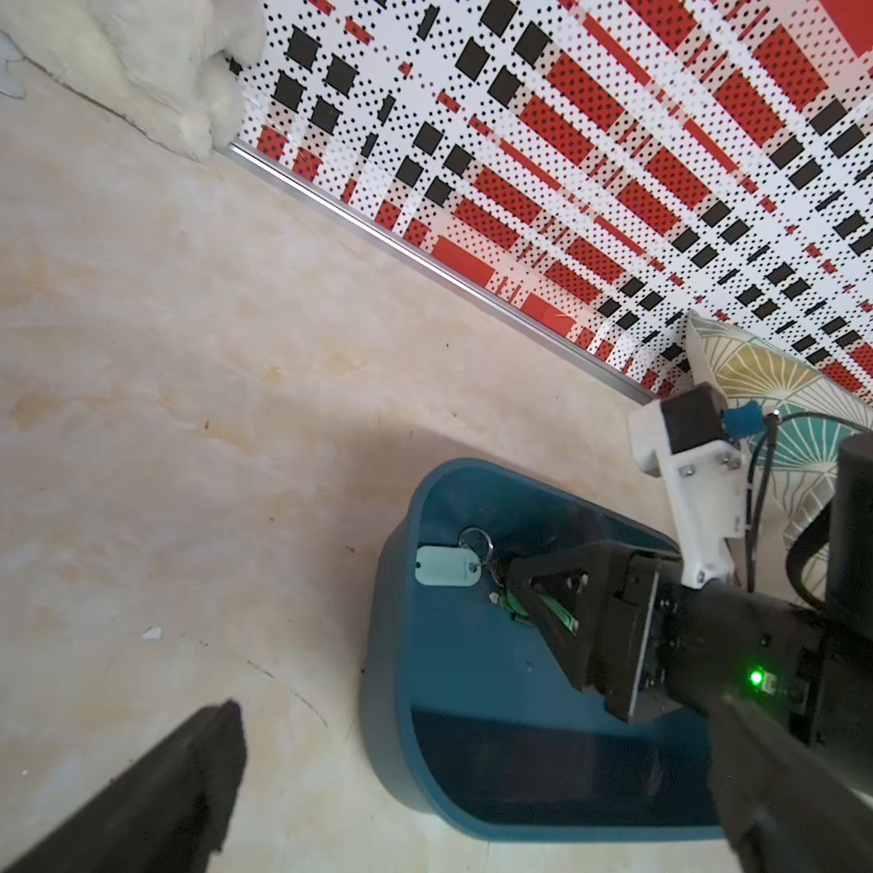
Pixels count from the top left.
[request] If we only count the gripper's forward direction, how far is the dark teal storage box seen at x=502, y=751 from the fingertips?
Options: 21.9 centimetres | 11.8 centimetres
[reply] 11.8 centimetres
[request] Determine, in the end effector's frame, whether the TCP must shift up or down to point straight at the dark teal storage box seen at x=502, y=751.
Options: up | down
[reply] down
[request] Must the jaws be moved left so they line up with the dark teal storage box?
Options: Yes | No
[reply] No
